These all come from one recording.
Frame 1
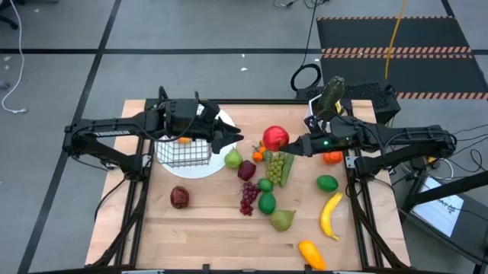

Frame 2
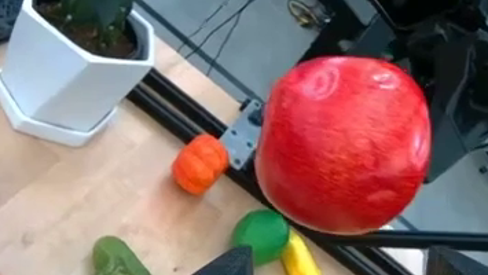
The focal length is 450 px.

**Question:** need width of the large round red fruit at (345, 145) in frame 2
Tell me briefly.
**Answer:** roughly 69 mm

